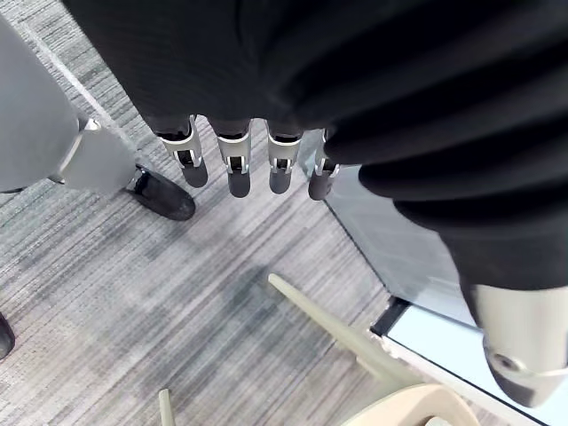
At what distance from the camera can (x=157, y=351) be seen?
0.573 metres

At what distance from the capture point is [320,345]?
71.0 cm

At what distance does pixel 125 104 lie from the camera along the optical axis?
51.9cm

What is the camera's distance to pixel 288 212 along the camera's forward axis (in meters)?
0.647

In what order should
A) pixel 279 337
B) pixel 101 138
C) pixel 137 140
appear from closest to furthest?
1. pixel 101 138
2. pixel 137 140
3. pixel 279 337

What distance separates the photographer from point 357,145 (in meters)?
0.068

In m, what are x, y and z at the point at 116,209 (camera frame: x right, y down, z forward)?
(-0.350, -0.025, 0.534)

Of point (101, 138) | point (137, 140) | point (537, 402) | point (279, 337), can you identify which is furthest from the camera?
point (279, 337)

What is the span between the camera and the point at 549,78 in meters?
0.041

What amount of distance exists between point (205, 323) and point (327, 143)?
61.6cm

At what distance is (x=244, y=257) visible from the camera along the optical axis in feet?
2.033

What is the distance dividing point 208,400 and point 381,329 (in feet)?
1.587

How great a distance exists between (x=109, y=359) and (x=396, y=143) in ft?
2.275

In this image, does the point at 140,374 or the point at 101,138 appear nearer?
the point at 101,138

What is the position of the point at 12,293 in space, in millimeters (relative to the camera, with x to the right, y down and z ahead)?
(-514, 130, 485)

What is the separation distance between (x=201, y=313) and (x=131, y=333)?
138mm

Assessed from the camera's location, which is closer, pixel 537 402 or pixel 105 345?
pixel 537 402

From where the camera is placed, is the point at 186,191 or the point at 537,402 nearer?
the point at 537,402

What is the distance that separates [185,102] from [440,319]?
811mm

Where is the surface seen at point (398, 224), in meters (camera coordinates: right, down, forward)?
(0.239, 0.006, 0.606)

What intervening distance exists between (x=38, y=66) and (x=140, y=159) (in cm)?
40.0

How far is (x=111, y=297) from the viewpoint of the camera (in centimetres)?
54.0

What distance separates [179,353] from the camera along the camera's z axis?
1.930 ft
